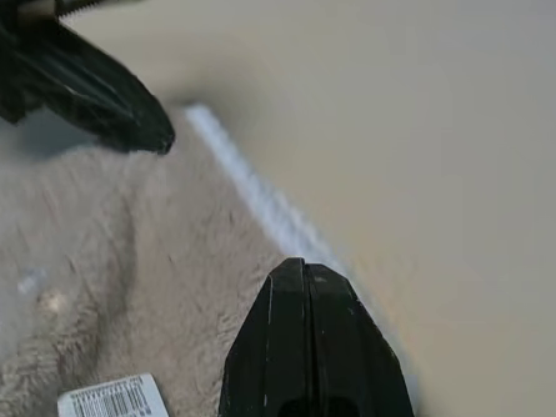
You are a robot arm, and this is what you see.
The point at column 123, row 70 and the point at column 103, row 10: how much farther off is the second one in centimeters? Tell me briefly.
Estimated 16.2 centimetres.
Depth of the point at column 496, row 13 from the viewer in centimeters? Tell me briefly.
It's about 35.1 centimetres away.
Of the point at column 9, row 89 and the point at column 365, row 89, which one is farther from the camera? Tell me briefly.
Probably the point at column 365, row 89.
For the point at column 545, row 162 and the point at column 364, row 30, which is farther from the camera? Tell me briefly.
Farther: the point at column 364, row 30
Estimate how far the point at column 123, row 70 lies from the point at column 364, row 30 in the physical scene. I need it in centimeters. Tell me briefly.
The distance is about 18.7 centimetres.
